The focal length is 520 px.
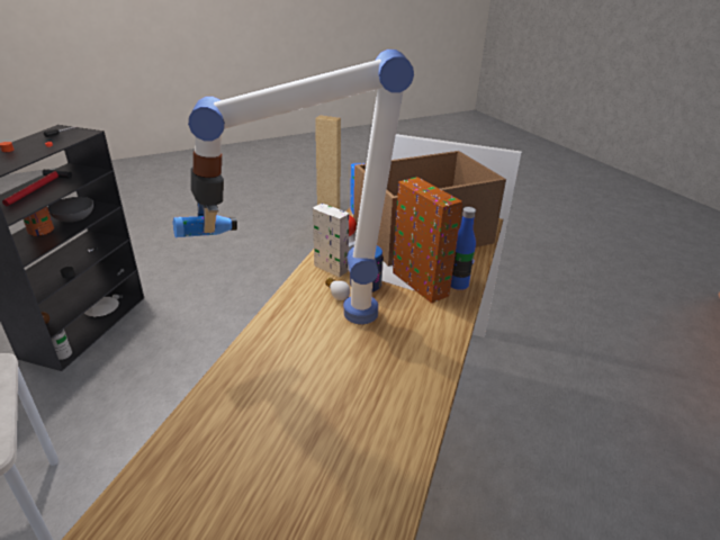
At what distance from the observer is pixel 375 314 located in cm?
131.3

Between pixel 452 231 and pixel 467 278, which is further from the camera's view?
pixel 467 278

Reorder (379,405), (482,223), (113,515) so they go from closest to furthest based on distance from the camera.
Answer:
(113,515), (379,405), (482,223)

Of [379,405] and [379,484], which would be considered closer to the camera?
[379,484]

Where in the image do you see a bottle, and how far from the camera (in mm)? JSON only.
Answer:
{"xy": [464, 251], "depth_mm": 1387}

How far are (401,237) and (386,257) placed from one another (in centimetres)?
12.9

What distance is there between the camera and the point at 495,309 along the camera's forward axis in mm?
2491

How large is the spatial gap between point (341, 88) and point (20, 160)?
1.36 metres

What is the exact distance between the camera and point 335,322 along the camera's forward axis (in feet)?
4.32

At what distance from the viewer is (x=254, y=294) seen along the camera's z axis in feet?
8.37

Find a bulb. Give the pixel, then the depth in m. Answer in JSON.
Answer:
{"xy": [338, 288], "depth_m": 1.366}

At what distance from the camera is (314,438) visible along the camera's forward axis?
1.01 m

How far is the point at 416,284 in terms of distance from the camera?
4.673 feet

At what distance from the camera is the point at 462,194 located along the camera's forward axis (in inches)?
59.80

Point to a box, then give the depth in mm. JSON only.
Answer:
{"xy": [425, 237], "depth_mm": 1332}

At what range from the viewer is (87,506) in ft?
5.23

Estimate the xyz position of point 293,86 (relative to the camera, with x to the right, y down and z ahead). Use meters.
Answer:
(-0.129, -0.355, 1.013)

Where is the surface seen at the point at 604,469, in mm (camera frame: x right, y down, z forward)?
(818, 668, 1753)

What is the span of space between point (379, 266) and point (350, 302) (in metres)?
0.13

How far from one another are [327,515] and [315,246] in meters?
0.78
